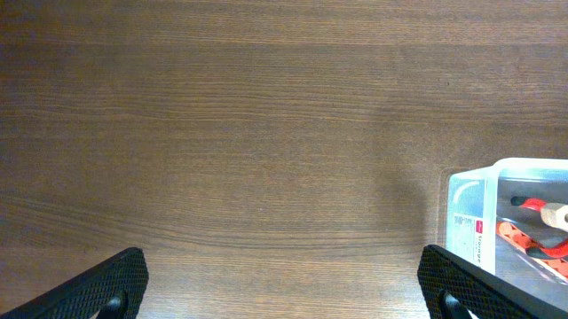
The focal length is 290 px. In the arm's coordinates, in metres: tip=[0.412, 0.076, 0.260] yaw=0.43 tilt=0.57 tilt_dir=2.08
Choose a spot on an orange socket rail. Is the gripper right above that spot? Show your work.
Orange socket rail: at (509, 233)
Going straight down, the gripper lands at: (296, 211)
Offset right in the image ≈ 0.247 m
Offset up in the image ≈ -0.023 m
Image right, in the arm's axes = (cos(yaw), sin(yaw)) = (cos(0.43), sin(0.43)) = (0.909, 0.417)
Image up, in the arm's axes = (-sin(yaw), cos(yaw)) = (-0.417, 0.909)
Move = offset right × image right + offset up × image up = 0.247 × (0.909, 0.417) + (-0.023) × (-0.417, 0.909) = (0.234, 0.082) m
Goal = tip + move = (0.412, 0.076) + (0.234, 0.082) = (0.646, 0.158) m
Length of the move = √(0.234² + 0.082²) = 0.248 m
Lined up (within 0.02 m)? 0.248 ≥ 0.02, so no
